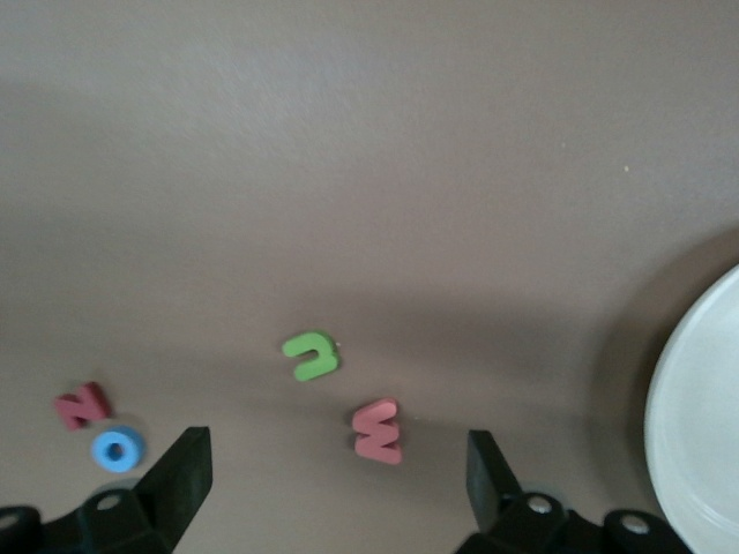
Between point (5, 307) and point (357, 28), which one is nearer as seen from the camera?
point (357, 28)

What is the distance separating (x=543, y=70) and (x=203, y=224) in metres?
0.19

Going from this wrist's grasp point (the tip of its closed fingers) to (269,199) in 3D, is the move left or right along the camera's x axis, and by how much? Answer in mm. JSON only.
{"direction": "left", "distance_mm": 42}

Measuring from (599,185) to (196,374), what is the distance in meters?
0.23

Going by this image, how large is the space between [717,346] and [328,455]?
0.21 metres

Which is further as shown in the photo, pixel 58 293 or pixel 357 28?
pixel 58 293

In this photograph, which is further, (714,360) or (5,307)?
(5,307)

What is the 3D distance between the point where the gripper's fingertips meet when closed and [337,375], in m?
0.08

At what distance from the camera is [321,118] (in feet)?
0.73

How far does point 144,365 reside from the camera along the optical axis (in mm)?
247

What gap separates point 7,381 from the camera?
252 mm

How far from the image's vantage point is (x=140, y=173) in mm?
232

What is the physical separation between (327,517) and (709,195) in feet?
0.88

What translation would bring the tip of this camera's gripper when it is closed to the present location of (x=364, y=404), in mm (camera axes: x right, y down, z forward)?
(6, 9, 81)

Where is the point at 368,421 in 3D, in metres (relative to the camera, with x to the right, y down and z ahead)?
(-0.002, 0.077, 0.240)

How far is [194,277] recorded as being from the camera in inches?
9.40

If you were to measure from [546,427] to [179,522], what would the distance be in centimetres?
19.0

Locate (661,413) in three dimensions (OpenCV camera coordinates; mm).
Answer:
(144, 67, 221)

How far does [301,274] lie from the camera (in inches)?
9.29

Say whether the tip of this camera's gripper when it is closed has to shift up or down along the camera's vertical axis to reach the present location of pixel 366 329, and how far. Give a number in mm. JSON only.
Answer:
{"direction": "up", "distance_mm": 33}

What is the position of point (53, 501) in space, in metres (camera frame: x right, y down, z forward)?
(-0.189, 0.132, 0.262)

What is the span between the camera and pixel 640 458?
0.24m

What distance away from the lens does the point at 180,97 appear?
0.23 m

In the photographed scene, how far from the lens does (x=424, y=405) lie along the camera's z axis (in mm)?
244

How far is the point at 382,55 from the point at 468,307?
0.13 meters
